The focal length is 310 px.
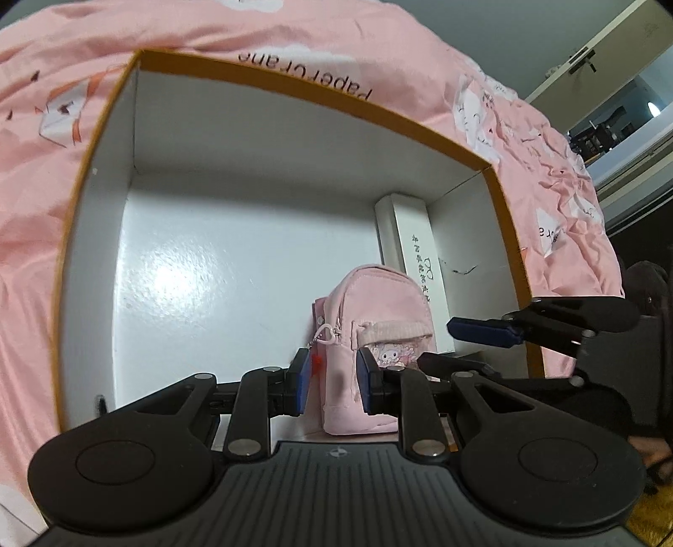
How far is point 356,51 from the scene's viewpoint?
32.2 cm

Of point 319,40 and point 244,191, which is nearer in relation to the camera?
point 244,191

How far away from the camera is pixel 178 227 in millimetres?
207

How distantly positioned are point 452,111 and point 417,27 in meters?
0.168

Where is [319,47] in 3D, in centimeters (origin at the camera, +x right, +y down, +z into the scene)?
(-2.2, -29.2, 31.3)

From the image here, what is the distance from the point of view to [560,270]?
0.416 metres

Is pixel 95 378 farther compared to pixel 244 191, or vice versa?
pixel 244 191

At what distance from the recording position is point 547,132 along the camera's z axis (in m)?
0.826

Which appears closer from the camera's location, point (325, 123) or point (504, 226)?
point (325, 123)

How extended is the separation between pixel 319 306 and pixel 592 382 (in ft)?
0.627

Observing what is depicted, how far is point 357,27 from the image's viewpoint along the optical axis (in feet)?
1.088

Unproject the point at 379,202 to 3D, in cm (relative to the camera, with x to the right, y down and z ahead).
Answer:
(4.1, -7.7, 30.2)

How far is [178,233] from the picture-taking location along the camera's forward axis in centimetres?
20.6

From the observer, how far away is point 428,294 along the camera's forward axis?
0.277 metres

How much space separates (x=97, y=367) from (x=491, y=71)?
2.127 meters

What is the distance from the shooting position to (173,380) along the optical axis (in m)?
0.176

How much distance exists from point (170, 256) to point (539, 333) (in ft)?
0.841

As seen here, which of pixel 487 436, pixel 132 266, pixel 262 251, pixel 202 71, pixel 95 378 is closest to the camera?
pixel 487 436

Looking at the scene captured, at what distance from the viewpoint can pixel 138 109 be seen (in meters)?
0.143

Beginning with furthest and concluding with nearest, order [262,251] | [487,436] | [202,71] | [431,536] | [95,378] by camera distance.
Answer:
[262,251], [202,71], [95,378], [487,436], [431,536]

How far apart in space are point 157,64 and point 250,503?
0.630 ft

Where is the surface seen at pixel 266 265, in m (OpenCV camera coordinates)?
(-0.054, -0.011, 0.236)

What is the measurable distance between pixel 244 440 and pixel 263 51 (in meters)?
0.388
